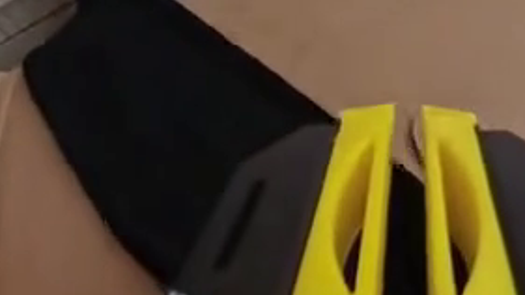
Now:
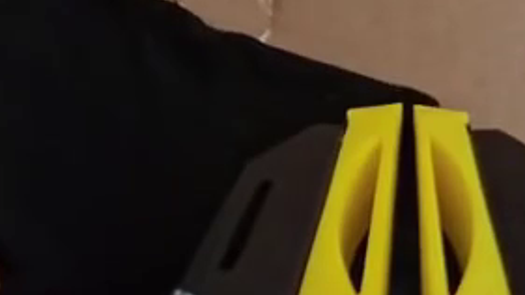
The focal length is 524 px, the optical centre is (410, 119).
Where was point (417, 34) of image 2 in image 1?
out of view
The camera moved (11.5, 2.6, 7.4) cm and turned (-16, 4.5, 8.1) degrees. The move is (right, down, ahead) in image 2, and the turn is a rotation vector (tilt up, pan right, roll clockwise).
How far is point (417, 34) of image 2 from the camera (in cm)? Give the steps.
Same point in image 1: out of view, so can't triangulate
Estimated depth ≈ 23.5 cm
